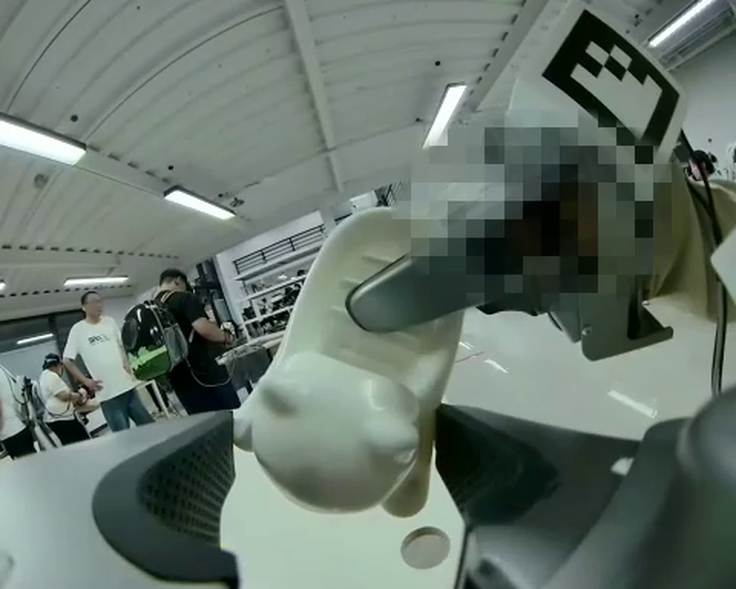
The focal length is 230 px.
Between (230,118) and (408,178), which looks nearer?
(230,118)

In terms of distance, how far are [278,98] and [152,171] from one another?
140.9cm

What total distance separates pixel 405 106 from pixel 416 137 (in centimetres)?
83.3

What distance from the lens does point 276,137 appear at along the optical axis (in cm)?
209.3

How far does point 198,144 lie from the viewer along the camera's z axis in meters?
1.623

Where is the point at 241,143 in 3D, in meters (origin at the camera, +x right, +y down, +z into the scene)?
(-1.245, -1.565, 1.921)

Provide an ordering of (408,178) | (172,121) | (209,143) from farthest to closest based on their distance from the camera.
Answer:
(408,178) > (209,143) > (172,121)

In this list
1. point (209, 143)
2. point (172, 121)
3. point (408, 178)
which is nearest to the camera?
point (172, 121)

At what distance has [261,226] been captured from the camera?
405.6 cm

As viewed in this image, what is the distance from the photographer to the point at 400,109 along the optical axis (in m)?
2.363

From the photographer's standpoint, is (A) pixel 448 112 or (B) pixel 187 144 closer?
(B) pixel 187 144

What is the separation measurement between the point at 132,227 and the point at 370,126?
3.358m

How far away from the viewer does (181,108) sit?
1148 mm

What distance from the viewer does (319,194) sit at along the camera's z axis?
3974 mm

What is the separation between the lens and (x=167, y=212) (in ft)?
7.495

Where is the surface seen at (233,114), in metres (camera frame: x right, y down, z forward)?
(-1.106, -1.580, 1.512)

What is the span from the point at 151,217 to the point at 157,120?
1621mm

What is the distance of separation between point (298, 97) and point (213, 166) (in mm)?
1188

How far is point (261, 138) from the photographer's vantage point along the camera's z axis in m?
2.004

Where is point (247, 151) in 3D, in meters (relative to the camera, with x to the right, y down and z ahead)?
(-1.261, -1.577, 2.086)

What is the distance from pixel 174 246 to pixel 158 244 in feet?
1.161

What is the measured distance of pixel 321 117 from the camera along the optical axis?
6.229 feet
